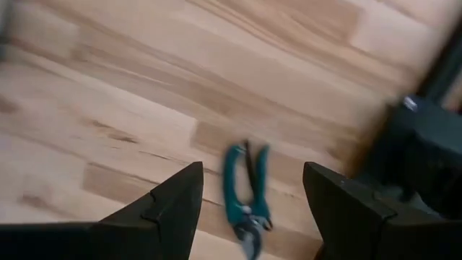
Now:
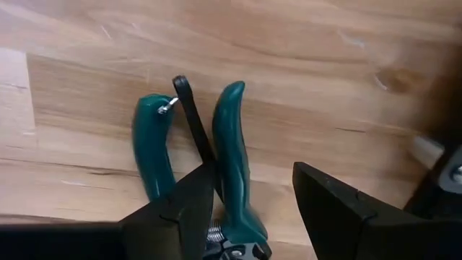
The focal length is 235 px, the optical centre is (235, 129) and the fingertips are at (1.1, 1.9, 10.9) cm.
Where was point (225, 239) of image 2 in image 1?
[251, 213]
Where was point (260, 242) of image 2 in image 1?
[267, 218]
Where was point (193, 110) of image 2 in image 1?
[249, 154]
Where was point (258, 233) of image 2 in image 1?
[268, 212]
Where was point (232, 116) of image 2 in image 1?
[264, 156]
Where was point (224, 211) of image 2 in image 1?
[254, 198]
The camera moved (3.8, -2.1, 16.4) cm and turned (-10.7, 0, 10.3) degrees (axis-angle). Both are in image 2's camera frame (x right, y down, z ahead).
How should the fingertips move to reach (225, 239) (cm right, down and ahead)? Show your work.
Same point in image 1: (251, 213)
Lens distortion: small
With the camera's turn undone = (251, 213) rotated by (10.7, 0, -10.3) degrees = (261, 162)
Disparity in y = 162 - 239 = -77 px
Pixels from centre = 162 - 129 = 33 px
Depth = (focal length * move down - pixels from centre * move ahead) / disparity = (235 * (-2.1) - 33 * 16.4) / (-77) = (-493.5 - 541.2) / (-77) = -1034.7 / (-77) = 13.4 cm
Right of the camera = (x - centre x) * depth / focal length = (225 - 235) * 13.4 / 235 = -0.6 cm
Down from the camera = (y - centre y) * depth / focal length = (239 - 129) * 13.4 / 235 = 6.3 cm
From the fingertips = (right, down, depth) - fingertips = (-0.6, 6.3, 13.4) - (1.1, 1.9, 10.9) = (-1.7, 4.4, 2.5) cm
If I closed now, would that point be between the fingertips? no
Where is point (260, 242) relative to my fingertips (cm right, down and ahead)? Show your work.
Same point in image 1: (267, 218)
Lens distortion: small
With the camera's turn undone = (267, 218) rotated by (10.7, 0, -10.3) degrees = (276, 164)
Disparity in y = 164 - 242 = -78 px
Pixels from centre = 164 - 129 = 35 px
Depth = (focal length * move down - pixels from centre * move ahead) / disparity = (235 * (-2.1) - 35 * 16.4) / (-78) = (-493.5 - 574) / (-78) = -1067.5 / (-78) = 13.7 cm
Right of the camera = (x - centre x) * depth / focal length = (260 - 235) * 13.7 / 235 = 1.5 cm
Down from the camera = (y - centre y) * depth / focal length = (242 - 129) * 13.7 / 235 = 6.6 cm
From the fingertips = (right, down, depth) - fingertips = (1.5, 6.6, 13.7) - (1.1, 1.9, 10.9) = (0.4, 4.7, 2.8) cm
If I closed now, would that point be between the fingertips? no
